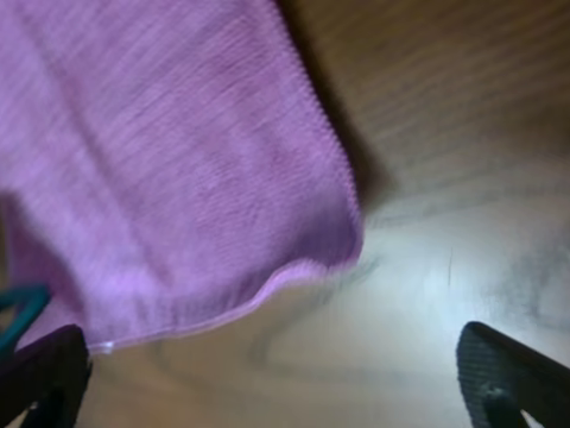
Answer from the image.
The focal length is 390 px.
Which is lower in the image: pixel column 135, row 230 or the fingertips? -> the fingertips
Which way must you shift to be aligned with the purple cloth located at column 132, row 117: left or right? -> left
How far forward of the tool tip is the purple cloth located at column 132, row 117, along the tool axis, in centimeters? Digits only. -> 13.5
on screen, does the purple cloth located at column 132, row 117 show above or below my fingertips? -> above
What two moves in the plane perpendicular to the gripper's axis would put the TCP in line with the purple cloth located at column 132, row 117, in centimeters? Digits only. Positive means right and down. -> (-7.3, -3.2)
